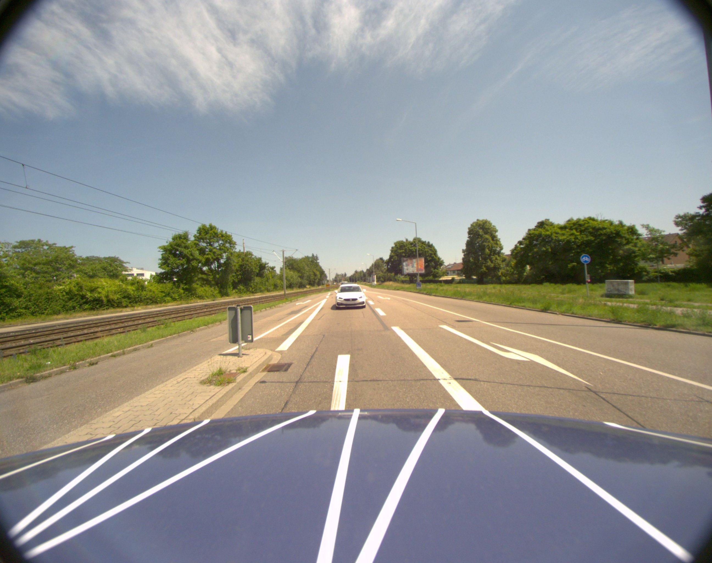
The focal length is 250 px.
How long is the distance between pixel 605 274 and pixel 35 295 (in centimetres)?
6782

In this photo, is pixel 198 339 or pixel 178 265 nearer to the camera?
pixel 198 339

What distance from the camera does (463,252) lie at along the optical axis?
57.2 metres

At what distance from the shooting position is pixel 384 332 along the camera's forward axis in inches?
322

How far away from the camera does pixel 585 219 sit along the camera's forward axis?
36992mm

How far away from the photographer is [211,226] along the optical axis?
38030mm

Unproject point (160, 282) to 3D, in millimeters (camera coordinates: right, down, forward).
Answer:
(-23823, -196, 30193)

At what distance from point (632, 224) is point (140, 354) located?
5129 cm

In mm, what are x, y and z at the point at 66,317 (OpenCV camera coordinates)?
(-21514, 2442, 18509)

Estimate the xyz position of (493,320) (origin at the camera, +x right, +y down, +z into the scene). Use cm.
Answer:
(546, 146, 1003)

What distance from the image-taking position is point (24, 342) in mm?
10077

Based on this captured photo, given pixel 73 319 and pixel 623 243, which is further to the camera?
pixel 623 243

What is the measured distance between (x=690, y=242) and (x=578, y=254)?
983 centimetres

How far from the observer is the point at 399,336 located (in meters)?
7.57

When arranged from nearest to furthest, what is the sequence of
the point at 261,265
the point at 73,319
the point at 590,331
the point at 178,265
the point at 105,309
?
the point at 590,331
the point at 73,319
the point at 105,309
the point at 178,265
the point at 261,265

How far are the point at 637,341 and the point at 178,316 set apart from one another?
22.9 metres

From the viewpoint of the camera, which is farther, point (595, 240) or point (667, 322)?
point (595, 240)

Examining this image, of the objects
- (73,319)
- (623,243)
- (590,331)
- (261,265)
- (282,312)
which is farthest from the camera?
(261,265)

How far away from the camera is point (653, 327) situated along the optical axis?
24.0 feet

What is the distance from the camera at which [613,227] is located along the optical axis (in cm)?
3333

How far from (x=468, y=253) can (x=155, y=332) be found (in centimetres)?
5841

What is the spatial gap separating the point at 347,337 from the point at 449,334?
313cm

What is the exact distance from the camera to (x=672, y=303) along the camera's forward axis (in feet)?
44.6
